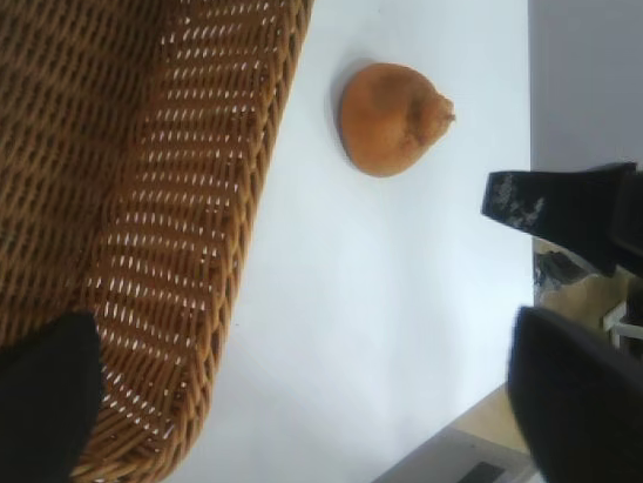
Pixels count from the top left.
From the spot at pixel (597, 214) to the orange at (390, 119) it is 198 millimetres.
From the spot at pixel (513, 393) to the spot at pixel (207, 314) it is 161 millimetres.
From the spot at pixel (254, 216) to the spot at pixel (427, 102) it is 218 millimetres.
